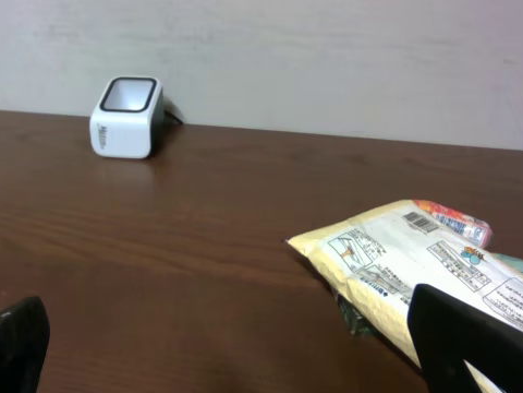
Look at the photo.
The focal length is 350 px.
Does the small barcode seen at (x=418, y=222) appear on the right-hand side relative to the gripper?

yes

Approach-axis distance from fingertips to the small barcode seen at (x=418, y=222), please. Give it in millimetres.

191

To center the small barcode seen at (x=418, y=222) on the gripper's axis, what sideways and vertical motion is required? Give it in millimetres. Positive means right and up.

166, -74

